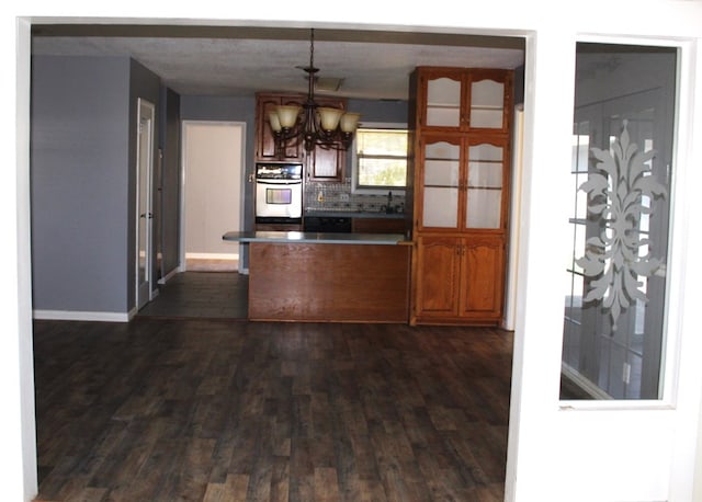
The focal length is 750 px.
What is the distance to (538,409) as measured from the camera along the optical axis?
10.0 ft

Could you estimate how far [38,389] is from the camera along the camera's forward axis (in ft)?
15.3

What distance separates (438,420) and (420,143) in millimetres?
3279

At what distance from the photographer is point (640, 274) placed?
3156 mm

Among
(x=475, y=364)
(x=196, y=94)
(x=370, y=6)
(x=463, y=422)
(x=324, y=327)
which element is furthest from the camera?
(x=196, y=94)

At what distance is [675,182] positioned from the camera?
312 centimetres

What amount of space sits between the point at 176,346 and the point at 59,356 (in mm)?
870

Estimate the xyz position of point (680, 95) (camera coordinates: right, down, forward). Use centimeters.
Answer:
(136, -64, 309)

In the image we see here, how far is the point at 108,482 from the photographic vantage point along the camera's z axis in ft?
11.0

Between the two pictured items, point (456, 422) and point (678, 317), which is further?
point (456, 422)

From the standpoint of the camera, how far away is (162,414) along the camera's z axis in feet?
14.0

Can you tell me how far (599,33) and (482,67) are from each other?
4.06 m

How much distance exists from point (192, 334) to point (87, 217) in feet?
4.99

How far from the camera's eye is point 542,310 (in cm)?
299

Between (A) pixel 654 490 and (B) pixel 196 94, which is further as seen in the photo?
(B) pixel 196 94

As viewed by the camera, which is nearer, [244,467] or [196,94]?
[244,467]

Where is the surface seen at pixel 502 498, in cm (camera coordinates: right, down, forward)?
(66, 108, 328)

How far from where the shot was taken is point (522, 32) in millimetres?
2941

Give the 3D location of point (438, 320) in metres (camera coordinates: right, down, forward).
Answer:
(0.83, 0.66, 7.14)

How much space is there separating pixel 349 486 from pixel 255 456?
0.57 metres

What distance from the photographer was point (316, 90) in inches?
344

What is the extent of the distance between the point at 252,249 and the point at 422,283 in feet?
5.33

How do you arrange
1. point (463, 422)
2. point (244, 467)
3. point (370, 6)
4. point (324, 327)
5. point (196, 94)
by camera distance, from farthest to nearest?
1. point (196, 94)
2. point (324, 327)
3. point (463, 422)
4. point (244, 467)
5. point (370, 6)
